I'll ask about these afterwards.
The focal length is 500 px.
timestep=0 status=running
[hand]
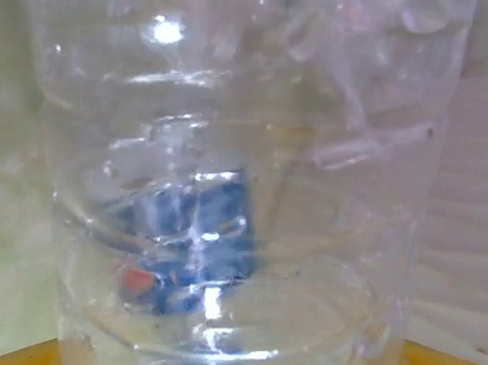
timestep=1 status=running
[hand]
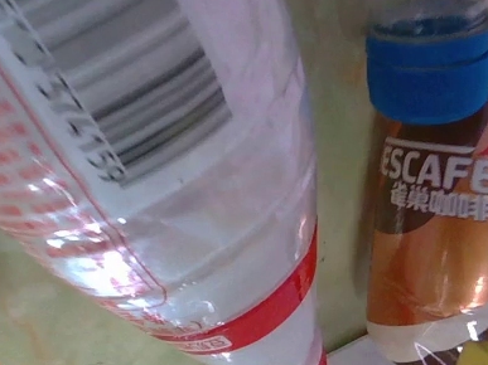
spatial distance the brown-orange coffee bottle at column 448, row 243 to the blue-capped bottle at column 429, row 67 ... 0.056m
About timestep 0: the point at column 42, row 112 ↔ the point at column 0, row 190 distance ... 0.031m
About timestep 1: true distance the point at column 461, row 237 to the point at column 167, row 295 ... 0.100m
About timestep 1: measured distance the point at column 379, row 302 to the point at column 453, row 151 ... 0.056m
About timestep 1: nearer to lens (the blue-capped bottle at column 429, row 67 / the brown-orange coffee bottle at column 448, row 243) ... the blue-capped bottle
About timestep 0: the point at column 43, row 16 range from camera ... 0.170m
